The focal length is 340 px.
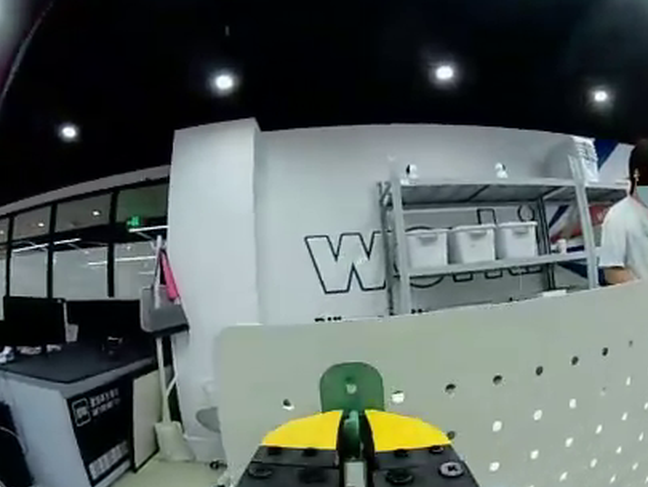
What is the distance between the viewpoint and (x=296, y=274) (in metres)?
2.596

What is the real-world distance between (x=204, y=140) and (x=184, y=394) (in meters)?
1.958

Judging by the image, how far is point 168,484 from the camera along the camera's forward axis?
59.88 inches

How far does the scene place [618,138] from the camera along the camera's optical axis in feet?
9.455

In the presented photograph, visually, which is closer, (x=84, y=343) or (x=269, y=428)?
(x=269, y=428)

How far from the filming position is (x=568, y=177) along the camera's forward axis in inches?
87.41

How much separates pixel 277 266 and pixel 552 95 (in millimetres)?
3153

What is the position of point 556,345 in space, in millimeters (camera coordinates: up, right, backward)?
(-53, 122, -142)

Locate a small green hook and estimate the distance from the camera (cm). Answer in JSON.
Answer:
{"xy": [351, 386], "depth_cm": 12.3}

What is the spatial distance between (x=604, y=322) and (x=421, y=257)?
1949mm

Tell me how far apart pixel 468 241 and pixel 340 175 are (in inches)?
47.10

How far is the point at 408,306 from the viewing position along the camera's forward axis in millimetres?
1973

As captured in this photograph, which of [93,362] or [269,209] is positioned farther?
[269,209]

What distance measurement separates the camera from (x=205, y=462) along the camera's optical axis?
1879 mm

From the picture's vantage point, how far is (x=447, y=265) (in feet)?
6.566

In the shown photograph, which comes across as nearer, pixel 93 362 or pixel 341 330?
pixel 341 330

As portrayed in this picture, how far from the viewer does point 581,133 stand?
9.603ft

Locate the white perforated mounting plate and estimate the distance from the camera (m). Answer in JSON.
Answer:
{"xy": [580, 390], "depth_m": 0.137}

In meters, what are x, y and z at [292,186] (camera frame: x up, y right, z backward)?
(0.464, -0.264, -2.740)
